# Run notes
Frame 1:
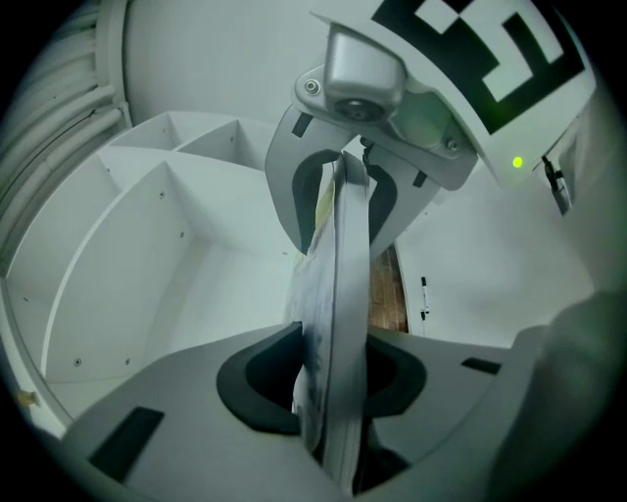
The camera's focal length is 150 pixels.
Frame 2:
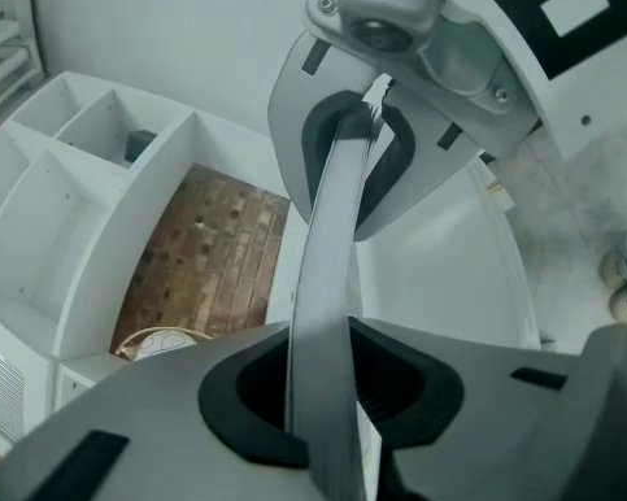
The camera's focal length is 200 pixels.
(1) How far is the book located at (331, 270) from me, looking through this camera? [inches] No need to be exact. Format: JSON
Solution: {"answer_in": 4}
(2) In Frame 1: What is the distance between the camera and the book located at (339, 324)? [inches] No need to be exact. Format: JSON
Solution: {"answer_in": 3}
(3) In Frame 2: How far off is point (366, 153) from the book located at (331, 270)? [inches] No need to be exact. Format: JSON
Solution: {"answer_in": 3}
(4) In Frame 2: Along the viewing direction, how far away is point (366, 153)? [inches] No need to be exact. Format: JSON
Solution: {"answer_in": 4}
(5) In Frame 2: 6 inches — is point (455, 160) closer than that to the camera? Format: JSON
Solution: {"answer": true}
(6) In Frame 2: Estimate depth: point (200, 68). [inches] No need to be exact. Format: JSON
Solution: {"answer_in": 18}
